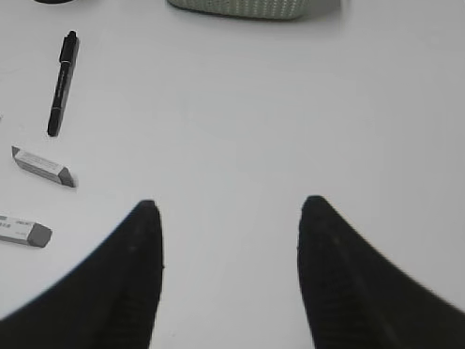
<question>Which way is the pen located at (68, 51), left or right of the gripper jaws?</question>
<answer>left</answer>
<question>how far in front of the tool tip is the pen located at (68, 51), along the approach</question>
<answer>37.1 cm</answer>
